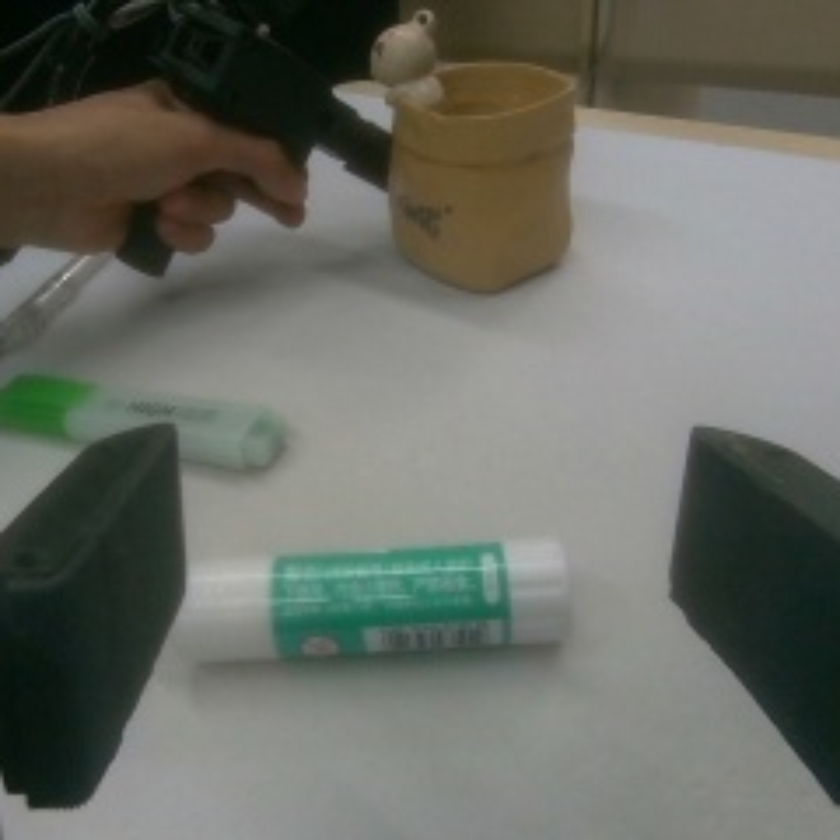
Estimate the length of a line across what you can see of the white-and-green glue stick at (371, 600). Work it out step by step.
Real size ≈ 2.4 cm
Edges: (369, 552), (375, 654)
Size in the image = √((375 - 369)² + (654 - 552)²) = 102 px
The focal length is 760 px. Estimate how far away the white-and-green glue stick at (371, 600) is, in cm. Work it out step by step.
Depth = focal length · real size / size in the image = 760 · 2.4 / 102 = 17.9 cm
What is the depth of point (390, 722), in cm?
18.3
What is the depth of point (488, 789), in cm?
16.8
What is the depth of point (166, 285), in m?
0.378
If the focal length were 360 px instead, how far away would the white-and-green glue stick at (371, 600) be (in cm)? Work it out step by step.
Depth = focal length · real size / size in the image = 360 · 2.4 / 102 = 8.5 cm
